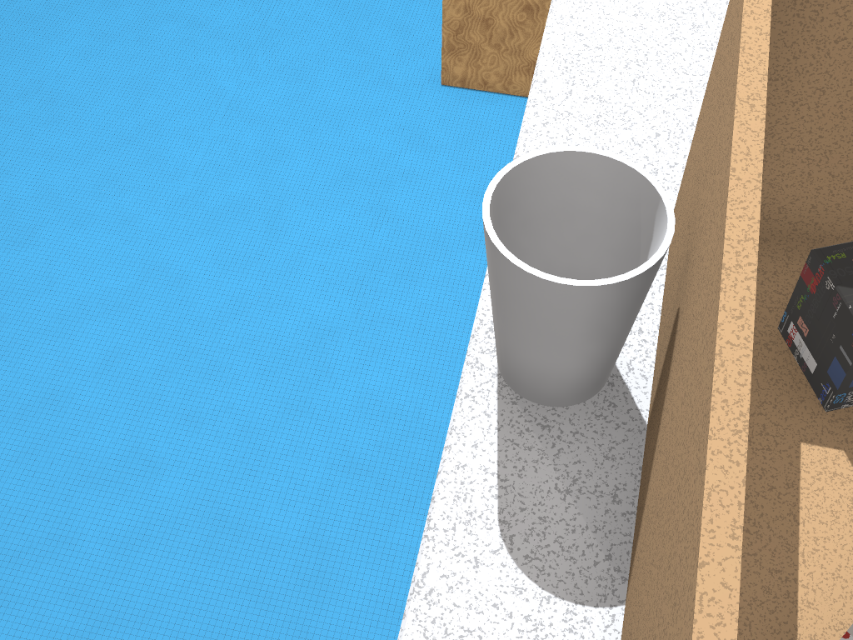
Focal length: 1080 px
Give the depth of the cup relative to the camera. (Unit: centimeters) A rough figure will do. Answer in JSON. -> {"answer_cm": 49}
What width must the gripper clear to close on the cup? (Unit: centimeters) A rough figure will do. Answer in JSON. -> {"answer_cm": 7}
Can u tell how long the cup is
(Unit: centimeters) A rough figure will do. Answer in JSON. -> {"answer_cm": 11}
